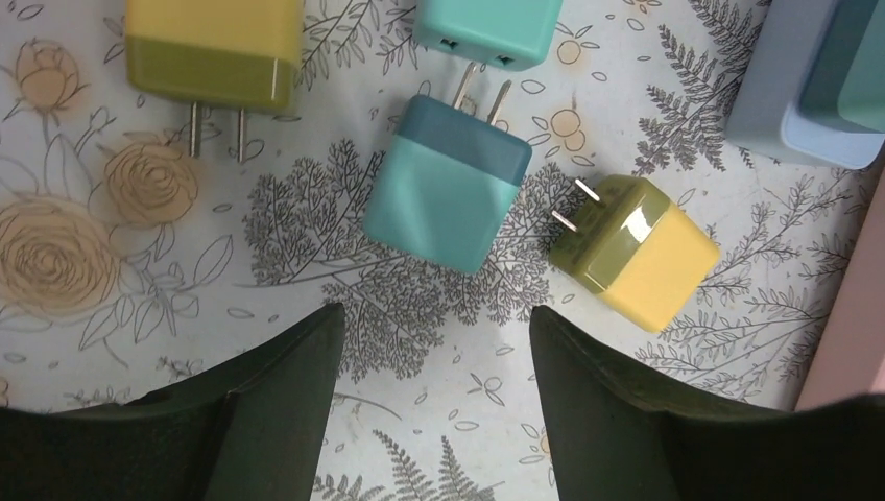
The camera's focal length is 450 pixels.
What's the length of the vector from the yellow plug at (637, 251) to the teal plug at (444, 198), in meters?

0.068 m

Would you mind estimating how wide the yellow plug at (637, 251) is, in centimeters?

4.9 cm

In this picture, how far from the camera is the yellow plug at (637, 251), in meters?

0.149 m

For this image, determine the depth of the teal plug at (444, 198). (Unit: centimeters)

13.4 cm

